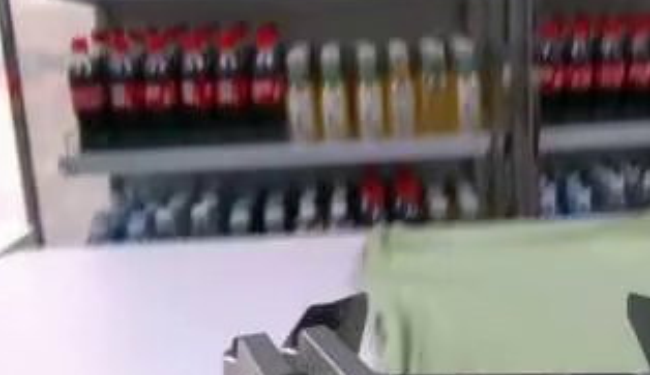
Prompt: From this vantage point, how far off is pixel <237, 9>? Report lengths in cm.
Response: 122.8 cm

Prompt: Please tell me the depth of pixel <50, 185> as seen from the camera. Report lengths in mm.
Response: 1493 mm

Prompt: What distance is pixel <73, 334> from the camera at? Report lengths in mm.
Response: 456 mm

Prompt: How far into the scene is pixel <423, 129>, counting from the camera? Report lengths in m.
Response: 1.093 m

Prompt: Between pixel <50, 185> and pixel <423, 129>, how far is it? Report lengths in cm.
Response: 80.8 cm

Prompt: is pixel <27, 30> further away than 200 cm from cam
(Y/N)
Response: N

